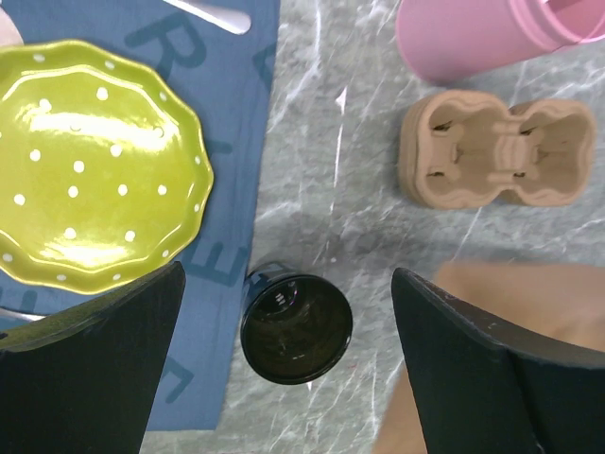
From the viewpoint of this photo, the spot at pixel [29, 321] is 12.3 inches away.
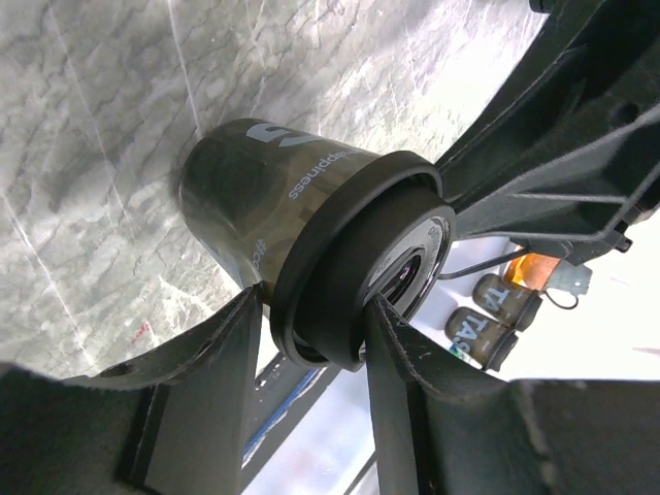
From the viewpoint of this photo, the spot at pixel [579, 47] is 6.1 inches away.
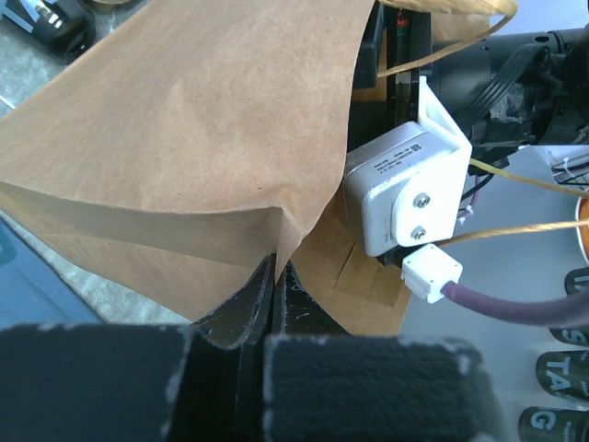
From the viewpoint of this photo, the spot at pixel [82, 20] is 13.8 inches away.
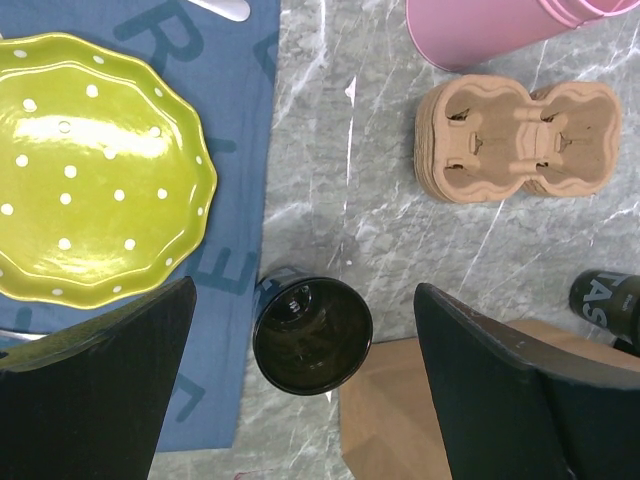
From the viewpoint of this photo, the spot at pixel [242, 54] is 12.6 inches away.
